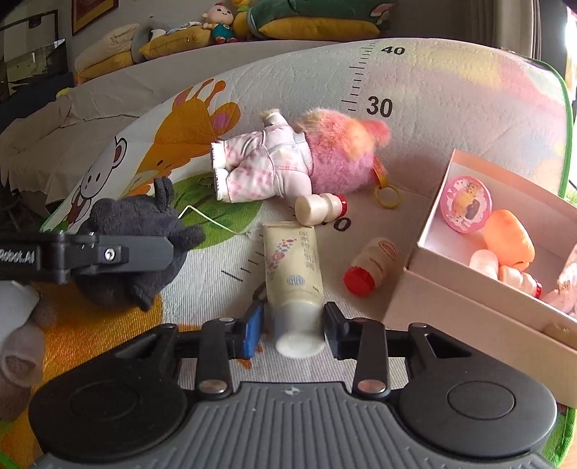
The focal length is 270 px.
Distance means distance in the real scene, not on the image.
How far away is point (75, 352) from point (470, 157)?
390mm

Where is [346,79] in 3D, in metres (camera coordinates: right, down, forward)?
(0.069, -0.206, 0.289)

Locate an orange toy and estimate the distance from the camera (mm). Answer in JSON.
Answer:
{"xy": [509, 238], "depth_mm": 166}

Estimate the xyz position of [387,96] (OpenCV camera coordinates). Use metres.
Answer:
(0.114, -0.175, 0.270)

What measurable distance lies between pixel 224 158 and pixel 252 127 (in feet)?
0.510

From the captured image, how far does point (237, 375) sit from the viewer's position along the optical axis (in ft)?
0.456

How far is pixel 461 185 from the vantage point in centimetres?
21.6

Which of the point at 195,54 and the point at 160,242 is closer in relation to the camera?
the point at 160,242

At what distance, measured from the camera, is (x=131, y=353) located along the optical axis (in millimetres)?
69

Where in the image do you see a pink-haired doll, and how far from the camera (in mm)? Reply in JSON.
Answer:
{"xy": [289, 162], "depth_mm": 233}

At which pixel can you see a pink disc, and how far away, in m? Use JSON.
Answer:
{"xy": [465, 204], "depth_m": 0.215}

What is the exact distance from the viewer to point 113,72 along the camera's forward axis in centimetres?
105.6

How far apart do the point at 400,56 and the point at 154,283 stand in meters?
0.363

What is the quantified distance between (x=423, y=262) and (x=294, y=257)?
0.252 feet

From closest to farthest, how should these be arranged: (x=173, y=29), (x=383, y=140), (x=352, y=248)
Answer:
(x=352, y=248) < (x=383, y=140) < (x=173, y=29)

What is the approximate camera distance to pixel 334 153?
0.774 feet

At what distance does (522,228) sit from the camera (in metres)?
0.161

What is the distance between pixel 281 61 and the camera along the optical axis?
336 mm

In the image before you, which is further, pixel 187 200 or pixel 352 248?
pixel 187 200

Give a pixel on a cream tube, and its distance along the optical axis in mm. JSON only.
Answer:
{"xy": [292, 263], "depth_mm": 157}

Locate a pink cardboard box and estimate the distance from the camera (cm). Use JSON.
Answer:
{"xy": [469, 299], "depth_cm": 10.7}

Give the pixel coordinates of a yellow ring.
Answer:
(388, 197)

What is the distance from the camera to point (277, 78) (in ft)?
1.079
